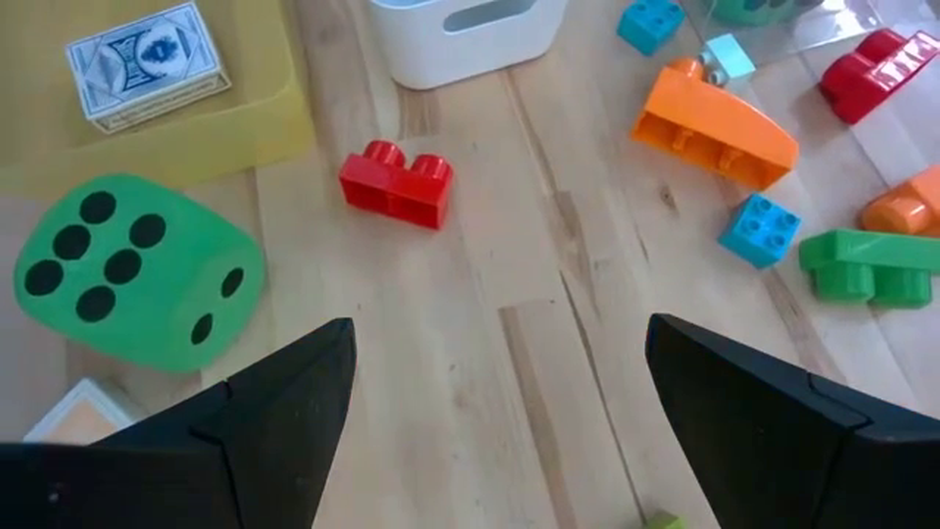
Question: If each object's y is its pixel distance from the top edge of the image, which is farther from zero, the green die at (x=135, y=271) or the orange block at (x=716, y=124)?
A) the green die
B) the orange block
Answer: A

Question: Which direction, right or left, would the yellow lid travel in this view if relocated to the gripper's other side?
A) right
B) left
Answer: A

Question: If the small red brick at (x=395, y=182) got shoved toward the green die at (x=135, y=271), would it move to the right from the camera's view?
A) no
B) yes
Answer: A

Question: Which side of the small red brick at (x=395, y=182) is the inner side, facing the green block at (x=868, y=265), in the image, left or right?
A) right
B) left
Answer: A

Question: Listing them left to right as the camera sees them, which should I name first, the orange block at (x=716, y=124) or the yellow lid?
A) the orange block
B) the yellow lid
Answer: B

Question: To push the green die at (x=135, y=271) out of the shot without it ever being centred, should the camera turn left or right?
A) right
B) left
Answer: A

